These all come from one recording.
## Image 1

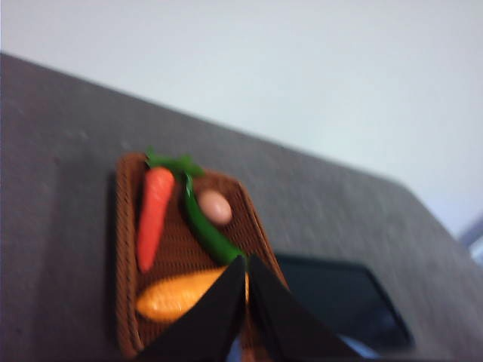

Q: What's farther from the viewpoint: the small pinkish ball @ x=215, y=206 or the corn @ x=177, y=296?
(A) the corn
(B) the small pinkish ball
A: B
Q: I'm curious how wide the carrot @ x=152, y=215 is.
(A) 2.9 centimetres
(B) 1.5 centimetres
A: A
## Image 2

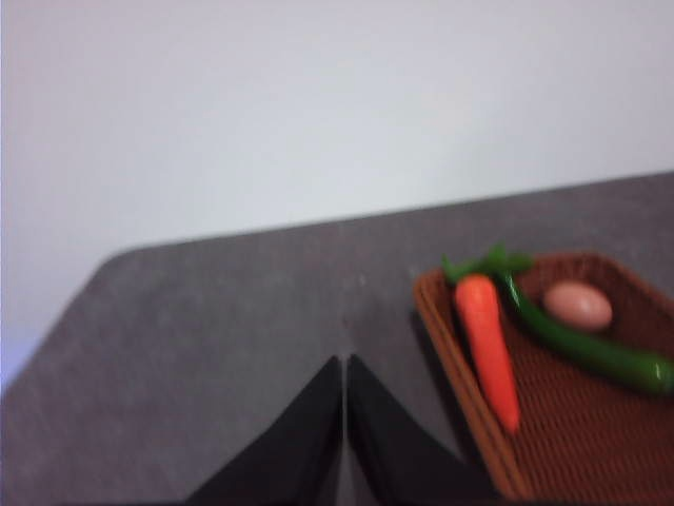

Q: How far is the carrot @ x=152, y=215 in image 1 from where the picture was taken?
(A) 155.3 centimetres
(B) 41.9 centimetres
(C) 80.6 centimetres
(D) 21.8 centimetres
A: B
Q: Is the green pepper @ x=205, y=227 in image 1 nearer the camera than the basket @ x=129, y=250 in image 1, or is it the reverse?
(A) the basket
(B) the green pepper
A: A
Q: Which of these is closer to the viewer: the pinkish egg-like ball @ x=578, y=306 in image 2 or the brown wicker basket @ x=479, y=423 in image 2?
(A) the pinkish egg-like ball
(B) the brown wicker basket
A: B
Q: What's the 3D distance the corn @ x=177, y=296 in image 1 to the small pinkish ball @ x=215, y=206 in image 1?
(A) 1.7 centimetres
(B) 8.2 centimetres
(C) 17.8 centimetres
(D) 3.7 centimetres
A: C
